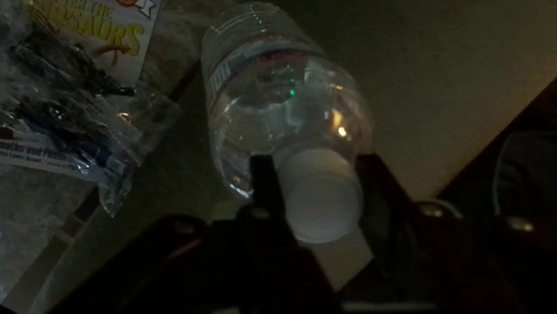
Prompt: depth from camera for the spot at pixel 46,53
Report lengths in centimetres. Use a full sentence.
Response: The camera sees the spot at pixel 46,53 at a depth of 47.6 centimetres.

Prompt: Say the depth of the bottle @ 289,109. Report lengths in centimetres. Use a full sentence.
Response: The camera sees the bottle @ 289,109 at a depth of 18.1 centimetres.

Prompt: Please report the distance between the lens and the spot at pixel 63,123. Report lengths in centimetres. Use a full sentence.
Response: Measured from the camera, the spot at pixel 63,123 is 49.1 centimetres away.

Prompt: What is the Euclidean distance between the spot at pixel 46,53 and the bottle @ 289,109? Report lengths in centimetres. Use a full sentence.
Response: The bottle @ 289,109 lies at a distance from the spot at pixel 46,53 of about 38.0 centimetres.

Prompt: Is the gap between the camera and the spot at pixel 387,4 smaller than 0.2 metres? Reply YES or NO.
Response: NO

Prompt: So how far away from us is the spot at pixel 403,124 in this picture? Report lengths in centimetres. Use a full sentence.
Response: The distance between the lens and the spot at pixel 403,124 is 46.2 centimetres.

